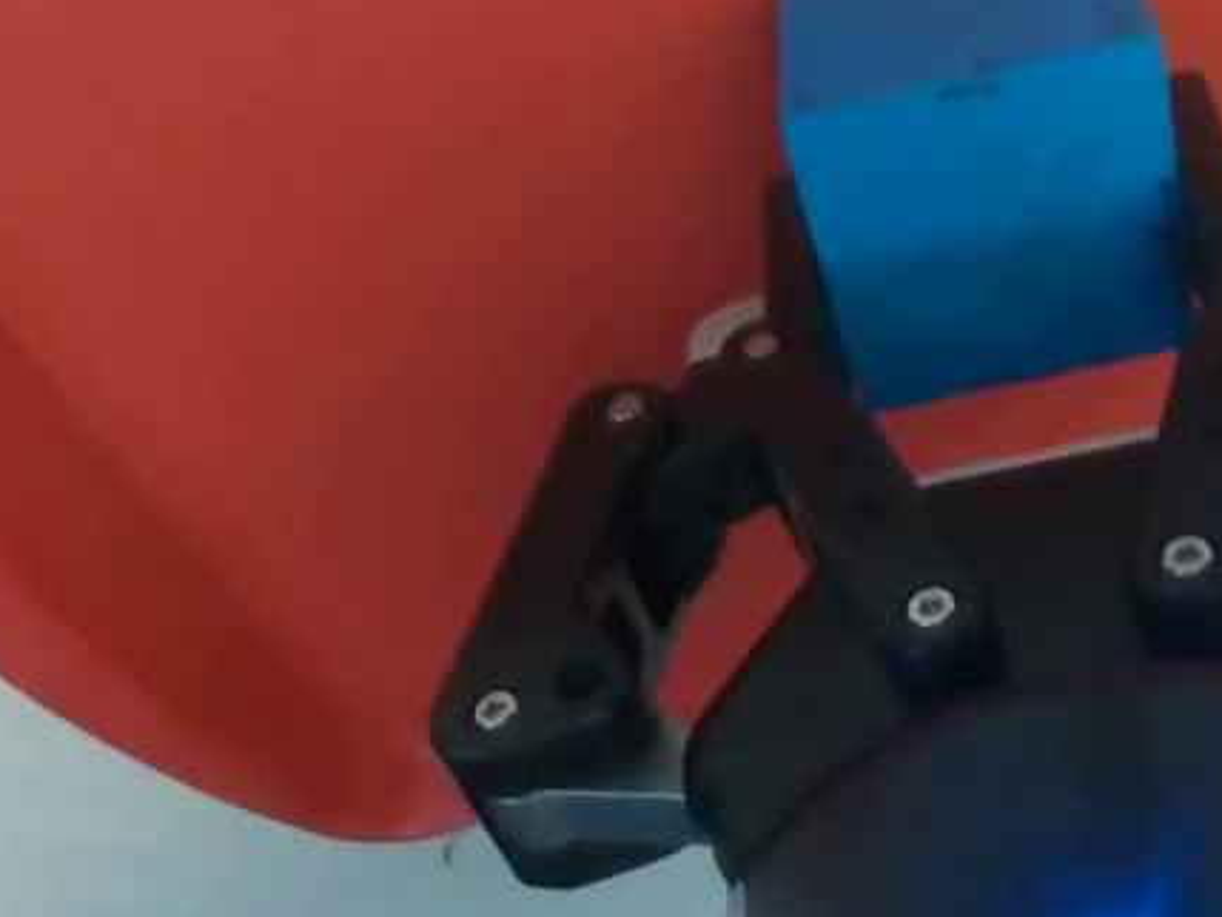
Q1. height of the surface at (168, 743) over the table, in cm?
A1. It's 2.9 cm up.

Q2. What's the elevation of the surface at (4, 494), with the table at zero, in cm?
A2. It's 2.3 cm up.

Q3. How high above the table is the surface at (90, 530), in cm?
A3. Its height is 1.8 cm.

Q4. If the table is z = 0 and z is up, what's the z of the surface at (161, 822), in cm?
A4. It's 0.0 cm up.

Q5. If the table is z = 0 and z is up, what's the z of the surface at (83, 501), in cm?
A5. Its height is 1.5 cm.

